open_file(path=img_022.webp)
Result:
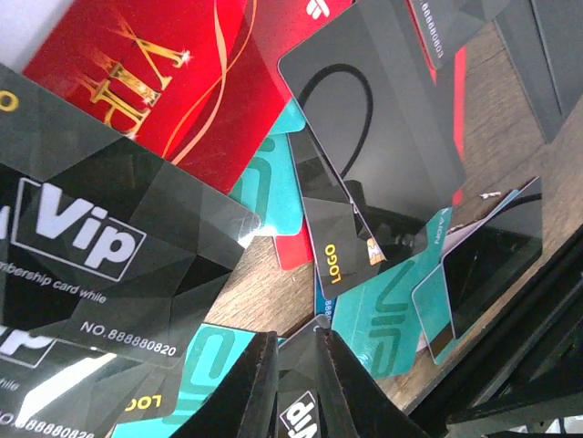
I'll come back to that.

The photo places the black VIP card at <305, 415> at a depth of 0.15 m.
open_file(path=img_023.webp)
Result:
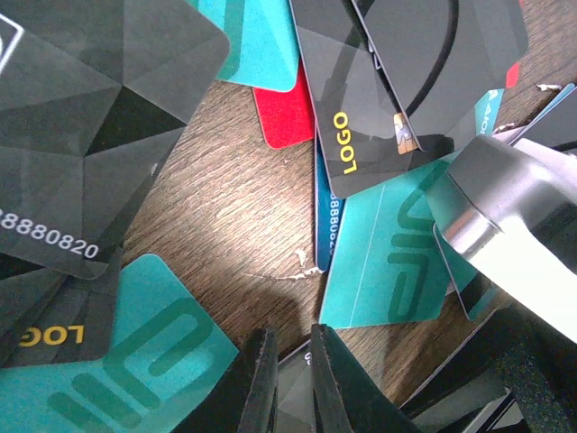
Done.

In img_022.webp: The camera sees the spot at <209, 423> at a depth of 0.05 m.
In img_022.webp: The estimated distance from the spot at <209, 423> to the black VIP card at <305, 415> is 0.11 m.
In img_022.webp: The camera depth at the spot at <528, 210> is 0.19 m.
